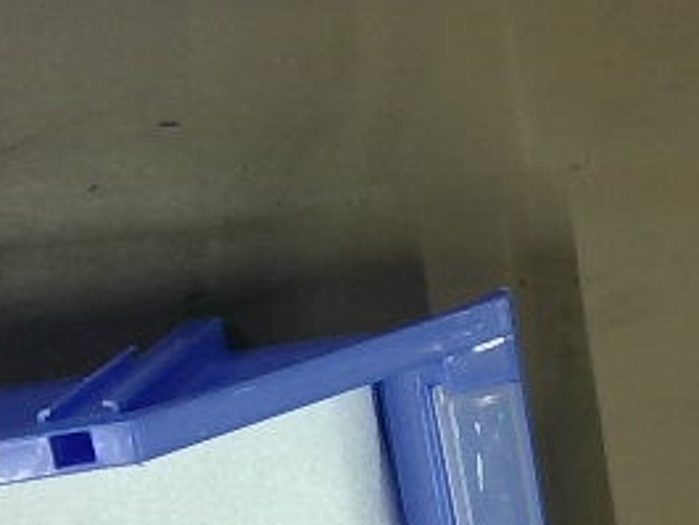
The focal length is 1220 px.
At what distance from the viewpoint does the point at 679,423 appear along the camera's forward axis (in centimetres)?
43.0

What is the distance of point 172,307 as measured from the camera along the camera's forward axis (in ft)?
1.46

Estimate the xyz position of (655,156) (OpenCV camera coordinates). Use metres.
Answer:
(0.106, -0.037, 0.415)

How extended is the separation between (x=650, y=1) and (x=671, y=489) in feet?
0.57

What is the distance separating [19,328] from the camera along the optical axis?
45.5 centimetres

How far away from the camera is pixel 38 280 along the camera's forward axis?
451mm

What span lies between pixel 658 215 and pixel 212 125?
0.16 meters

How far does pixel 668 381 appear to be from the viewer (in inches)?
16.83

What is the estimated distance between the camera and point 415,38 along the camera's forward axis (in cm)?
41.9

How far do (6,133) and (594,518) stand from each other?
0.25 metres

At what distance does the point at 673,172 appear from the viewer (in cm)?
41.5

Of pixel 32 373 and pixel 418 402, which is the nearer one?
pixel 418 402

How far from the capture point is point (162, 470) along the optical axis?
431 millimetres

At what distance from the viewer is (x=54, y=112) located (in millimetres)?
440

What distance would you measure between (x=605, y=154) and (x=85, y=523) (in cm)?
22.1

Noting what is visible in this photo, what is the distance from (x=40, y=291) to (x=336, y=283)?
0.343ft

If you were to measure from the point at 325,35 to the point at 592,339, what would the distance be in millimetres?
140

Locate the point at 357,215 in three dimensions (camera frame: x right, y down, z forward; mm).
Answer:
(3, -17, 432)

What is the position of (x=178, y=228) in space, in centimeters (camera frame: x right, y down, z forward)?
(-5.9, -1.2, 44.1)

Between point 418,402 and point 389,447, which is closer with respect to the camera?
point 418,402

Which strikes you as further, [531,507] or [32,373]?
[32,373]
